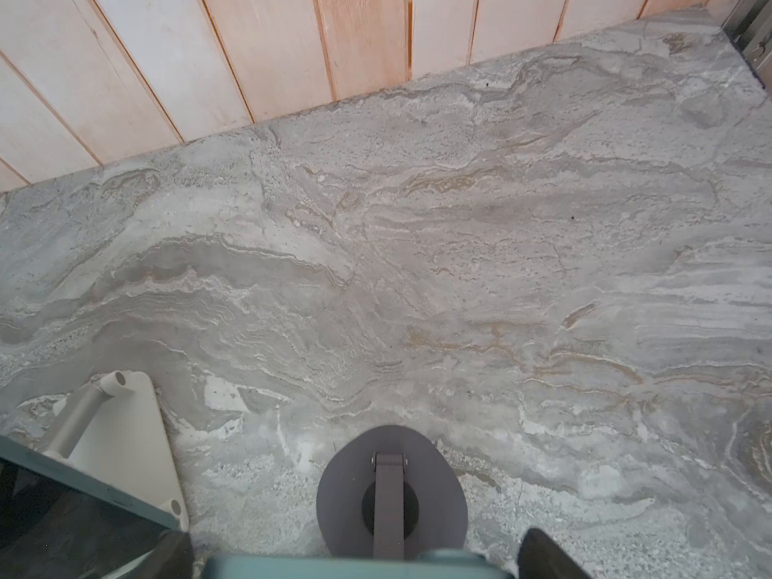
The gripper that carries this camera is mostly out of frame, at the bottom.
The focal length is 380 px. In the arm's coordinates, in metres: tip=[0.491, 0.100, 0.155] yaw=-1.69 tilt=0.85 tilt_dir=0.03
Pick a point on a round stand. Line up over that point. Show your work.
Round stand: pixel (436, 512)
Going straight down, the gripper lands at: (349, 551)
Gap right in the image ≈ 0.027 m
Gap up in the image ≈ 0.001 m
Image right, in the arm's axes = (cos(yaw), sin(yaw)) = (cos(-1.69), sin(-1.69)) = (-0.119, -0.993)
Image up, in the arm's axes = (-sin(yaw), cos(yaw)) = (0.993, -0.119)
Move = gap right × image right + gap up × image up = 0.027 × (-0.119, -0.993) + 0.001 × (0.993, -0.119) = (-0.002, -0.027) m
Target = tip + move = (0.491, 0.100) + (-0.002, -0.027) = (0.489, 0.073) m
Length of the move = √((-0.002)² + (-0.027)²) = 0.027 m
Lined up before the move (within 0.02 m)? 0.027 ≥ 0.02, so no
